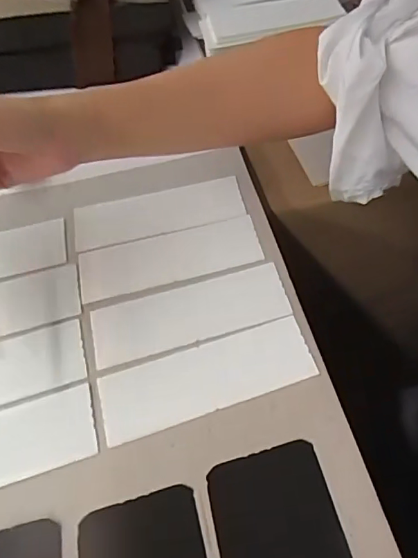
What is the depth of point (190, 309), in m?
0.38
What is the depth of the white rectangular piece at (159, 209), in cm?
45.7
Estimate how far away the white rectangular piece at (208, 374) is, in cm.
35.4
